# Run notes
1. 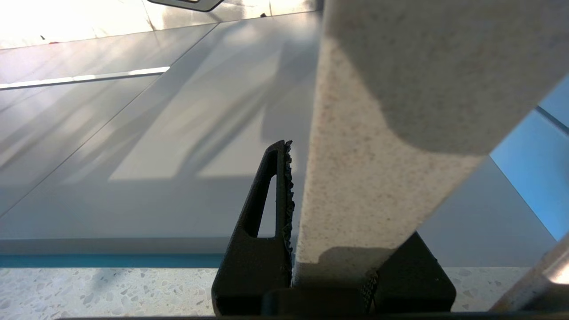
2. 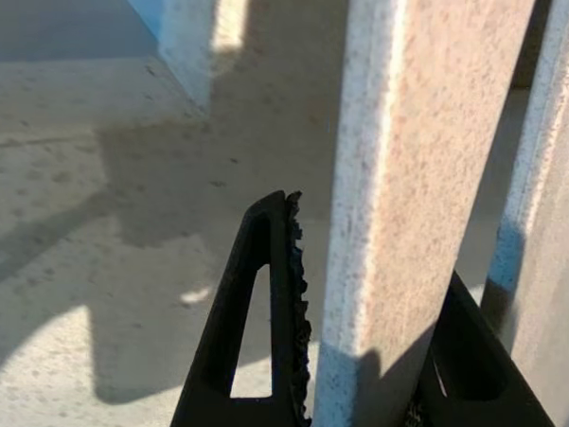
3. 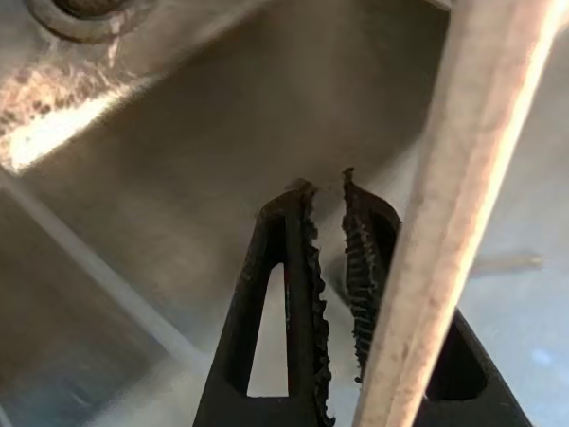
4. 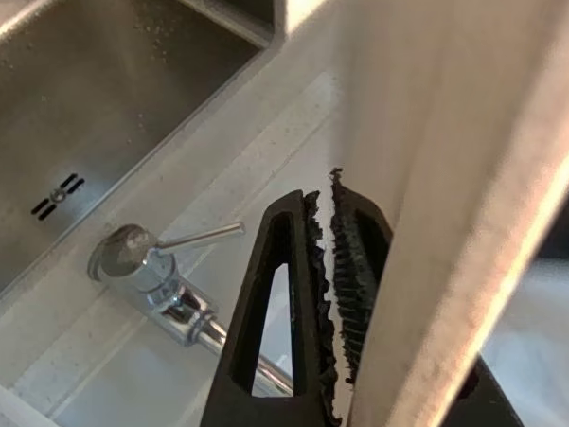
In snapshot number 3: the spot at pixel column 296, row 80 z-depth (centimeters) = 50.9
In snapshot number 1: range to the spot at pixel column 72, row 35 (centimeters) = 85.6
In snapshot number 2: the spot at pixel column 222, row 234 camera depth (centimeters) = 22.5
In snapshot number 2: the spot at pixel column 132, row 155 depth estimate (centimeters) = 19.0
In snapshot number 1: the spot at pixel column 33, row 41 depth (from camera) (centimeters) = 88.8
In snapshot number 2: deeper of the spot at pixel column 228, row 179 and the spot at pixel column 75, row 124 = spot at pixel column 228, row 179
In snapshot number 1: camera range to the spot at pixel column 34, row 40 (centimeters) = 88.7
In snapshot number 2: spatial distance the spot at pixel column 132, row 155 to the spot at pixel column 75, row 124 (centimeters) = 2.0
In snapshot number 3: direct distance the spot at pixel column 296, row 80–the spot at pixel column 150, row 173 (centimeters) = 14.4
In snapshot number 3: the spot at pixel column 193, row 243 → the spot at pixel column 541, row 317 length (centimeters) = 28.9
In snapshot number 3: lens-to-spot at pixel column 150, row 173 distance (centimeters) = 46.7
